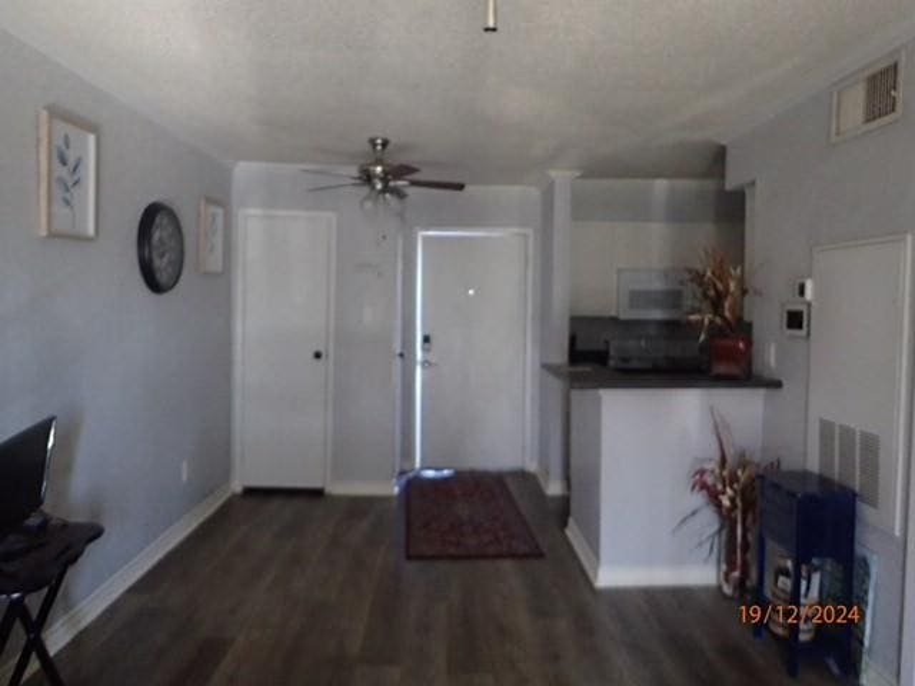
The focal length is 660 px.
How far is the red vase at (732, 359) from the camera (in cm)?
319.7
